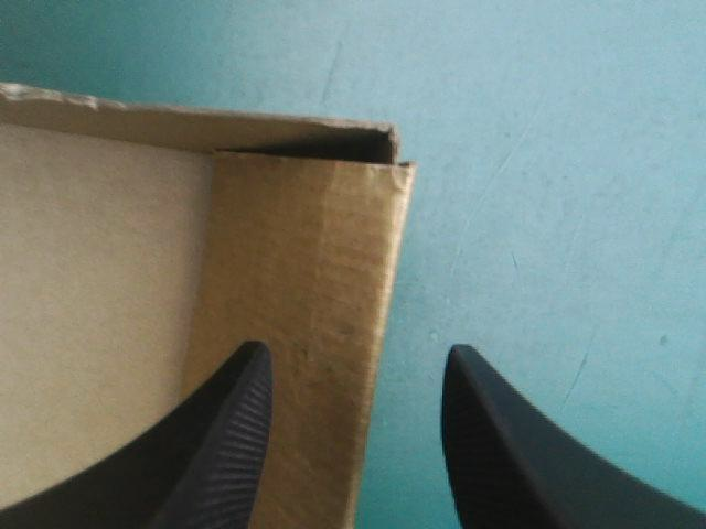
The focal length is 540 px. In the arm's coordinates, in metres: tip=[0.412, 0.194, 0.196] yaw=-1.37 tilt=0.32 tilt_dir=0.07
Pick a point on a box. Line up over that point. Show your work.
Box: pixel (172, 236)
Where the gripper would land: (356, 374)
Error right in the image ≈ -0.067 m
Error up in the image ≈ 0.028 m
Image right, in the arm's axes = (cos(yaw), sin(yaw)) = (cos(-1.37), sin(-1.37)) = (0.199, -0.980)
Image up, in the arm's axes = (-sin(yaw), cos(yaw)) = (0.980, 0.199)
Move = error right * image right + error up * image up = -0.067 * (0.199, -0.980) + 0.028 * (0.980, 0.199) = (0.014, 0.071) m
Goal = tip + move = (0.412, 0.194) + (0.014, 0.071) = (0.426, 0.265) m
Length of the move = sqrt(0.014^2 + 0.071^2) = 0.072 m
Lined up before the move (within 0.02 m)? 0.072 >= 0.02, so no
